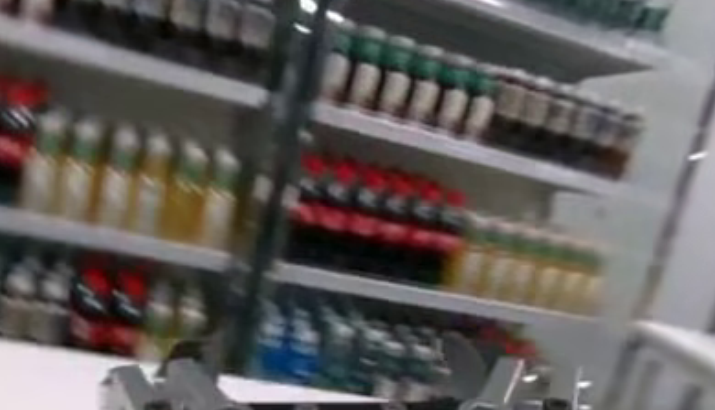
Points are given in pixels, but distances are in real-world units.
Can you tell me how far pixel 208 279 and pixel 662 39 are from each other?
1.27m

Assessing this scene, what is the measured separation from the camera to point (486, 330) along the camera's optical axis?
5.509 ft

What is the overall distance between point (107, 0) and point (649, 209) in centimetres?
136.2

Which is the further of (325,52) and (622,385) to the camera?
(622,385)

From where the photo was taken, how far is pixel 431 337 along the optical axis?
157.9cm

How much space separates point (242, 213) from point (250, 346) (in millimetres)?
284

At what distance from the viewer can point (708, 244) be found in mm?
2574

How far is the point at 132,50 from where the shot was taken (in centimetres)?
121.5

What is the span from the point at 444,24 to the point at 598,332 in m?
0.89

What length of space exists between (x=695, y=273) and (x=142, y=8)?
2379 millimetres

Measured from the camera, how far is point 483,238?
1491 mm

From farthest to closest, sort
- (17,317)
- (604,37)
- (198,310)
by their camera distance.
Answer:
1. (604,37)
2. (198,310)
3. (17,317)

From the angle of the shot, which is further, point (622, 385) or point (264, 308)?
point (622, 385)

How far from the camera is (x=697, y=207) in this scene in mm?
2523

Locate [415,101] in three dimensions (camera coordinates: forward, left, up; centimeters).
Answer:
(140.0, -12.8, 23.6)

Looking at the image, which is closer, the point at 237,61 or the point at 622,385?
the point at 237,61

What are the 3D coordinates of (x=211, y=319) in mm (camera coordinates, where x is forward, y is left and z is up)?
(1308, 323, -252)

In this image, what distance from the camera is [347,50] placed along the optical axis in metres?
1.33

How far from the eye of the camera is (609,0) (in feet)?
4.87

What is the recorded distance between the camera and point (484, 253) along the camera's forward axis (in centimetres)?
149.1

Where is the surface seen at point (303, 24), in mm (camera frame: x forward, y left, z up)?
(1157, 107, 347)

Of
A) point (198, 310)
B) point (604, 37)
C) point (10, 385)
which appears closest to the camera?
point (10, 385)
